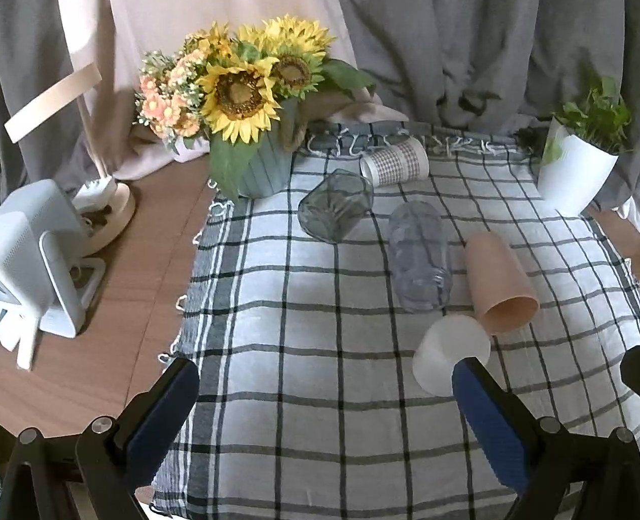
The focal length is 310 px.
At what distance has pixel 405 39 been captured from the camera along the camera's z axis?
1.306 feet

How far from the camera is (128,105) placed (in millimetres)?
509

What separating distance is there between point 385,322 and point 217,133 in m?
0.29

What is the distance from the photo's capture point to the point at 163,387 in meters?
0.08

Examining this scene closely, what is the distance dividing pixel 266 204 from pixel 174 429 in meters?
0.41

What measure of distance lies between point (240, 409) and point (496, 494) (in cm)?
26.6

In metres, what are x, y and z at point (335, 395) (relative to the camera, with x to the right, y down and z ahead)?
(0.014, 0.130, 0.278)

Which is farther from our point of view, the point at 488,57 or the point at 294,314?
the point at 488,57

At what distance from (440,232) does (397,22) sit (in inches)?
13.92

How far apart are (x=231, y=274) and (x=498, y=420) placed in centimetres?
35.2

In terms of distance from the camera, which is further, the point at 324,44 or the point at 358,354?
the point at 324,44

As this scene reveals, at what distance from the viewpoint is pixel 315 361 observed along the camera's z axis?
0.30 m

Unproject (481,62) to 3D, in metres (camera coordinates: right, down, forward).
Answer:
(0.280, -0.350, 0.406)

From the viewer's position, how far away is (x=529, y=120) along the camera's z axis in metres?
0.51

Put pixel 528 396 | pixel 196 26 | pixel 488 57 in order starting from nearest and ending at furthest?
pixel 528 396 → pixel 196 26 → pixel 488 57

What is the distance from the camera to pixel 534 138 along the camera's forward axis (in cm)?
49.6

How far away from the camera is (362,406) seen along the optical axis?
26.7cm

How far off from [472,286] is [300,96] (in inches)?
10.90

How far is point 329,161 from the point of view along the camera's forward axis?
21.06 inches

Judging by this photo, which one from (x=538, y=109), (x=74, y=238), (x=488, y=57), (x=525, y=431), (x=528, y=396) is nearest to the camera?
(x=525, y=431)

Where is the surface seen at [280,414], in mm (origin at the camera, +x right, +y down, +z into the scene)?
(-38, 146, 267)

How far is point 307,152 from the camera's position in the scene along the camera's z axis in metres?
0.55

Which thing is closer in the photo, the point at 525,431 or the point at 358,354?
the point at 525,431
